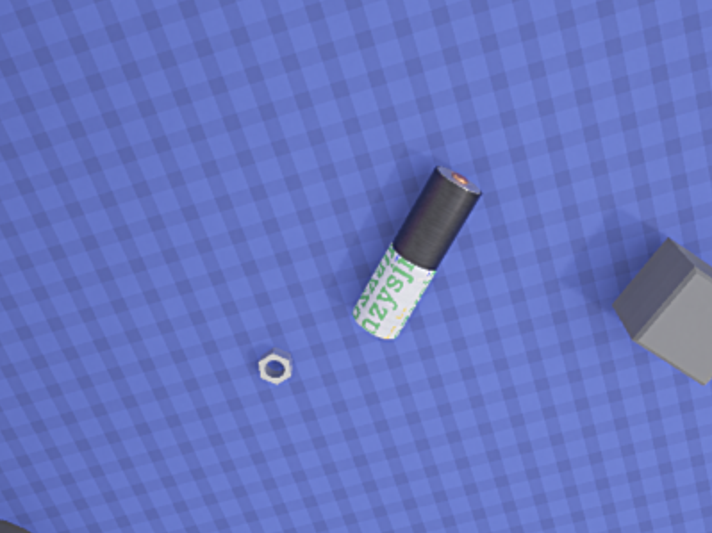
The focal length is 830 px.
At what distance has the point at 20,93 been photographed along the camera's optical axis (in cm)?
32.7

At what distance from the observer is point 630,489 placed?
0.378 m

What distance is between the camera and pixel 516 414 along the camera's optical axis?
1.203 ft

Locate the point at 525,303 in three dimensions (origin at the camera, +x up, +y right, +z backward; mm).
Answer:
(-16, 72, -347)

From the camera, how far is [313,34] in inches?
12.31

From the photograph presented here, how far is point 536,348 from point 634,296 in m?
0.049

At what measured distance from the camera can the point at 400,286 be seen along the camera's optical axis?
32.5 cm

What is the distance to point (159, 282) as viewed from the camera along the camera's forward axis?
1.157 feet

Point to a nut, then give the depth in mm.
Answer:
(272, 373), 362 mm

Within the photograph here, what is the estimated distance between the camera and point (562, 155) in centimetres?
32.4

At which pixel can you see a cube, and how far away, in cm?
[687, 312], 30.5 cm

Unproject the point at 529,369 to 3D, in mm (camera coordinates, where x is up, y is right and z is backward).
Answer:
(-45, 76, -358)

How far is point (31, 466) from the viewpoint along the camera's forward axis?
1.279 ft

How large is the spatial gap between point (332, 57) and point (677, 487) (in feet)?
0.812

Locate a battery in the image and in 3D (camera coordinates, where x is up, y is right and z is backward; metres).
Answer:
(416, 252), at (0.005, 0.023, -0.319)
